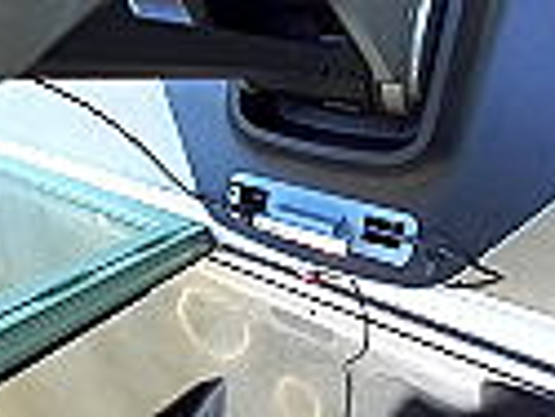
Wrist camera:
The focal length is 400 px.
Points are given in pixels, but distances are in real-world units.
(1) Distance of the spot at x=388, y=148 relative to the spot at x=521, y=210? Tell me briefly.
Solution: They're about 125 mm apart.
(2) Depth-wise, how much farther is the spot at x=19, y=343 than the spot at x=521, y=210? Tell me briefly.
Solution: It's 334 mm farther away.
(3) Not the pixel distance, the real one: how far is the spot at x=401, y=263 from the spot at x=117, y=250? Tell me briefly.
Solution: They're about 671 mm apart.
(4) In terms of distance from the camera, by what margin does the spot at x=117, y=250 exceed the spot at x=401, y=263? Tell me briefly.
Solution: by 487 mm
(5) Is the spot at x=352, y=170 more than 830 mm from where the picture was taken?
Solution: nope
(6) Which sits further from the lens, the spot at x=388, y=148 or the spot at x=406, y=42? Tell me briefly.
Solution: The spot at x=388, y=148 is deeper.
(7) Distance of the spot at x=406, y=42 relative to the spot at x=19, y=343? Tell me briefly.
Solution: About 716 mm.
